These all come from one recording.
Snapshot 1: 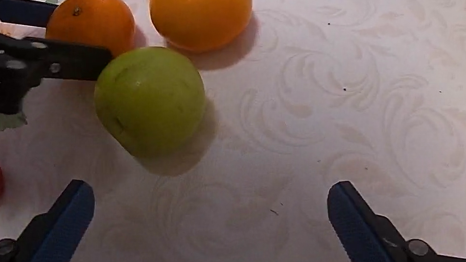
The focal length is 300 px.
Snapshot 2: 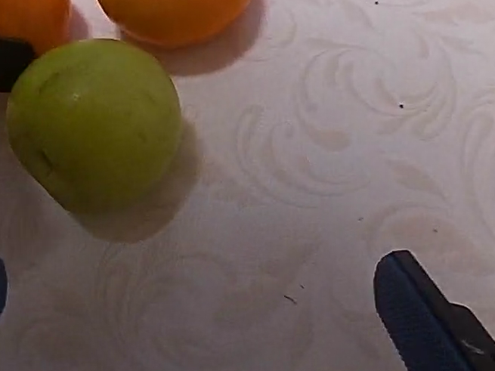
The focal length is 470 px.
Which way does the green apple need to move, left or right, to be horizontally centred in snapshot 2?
Right
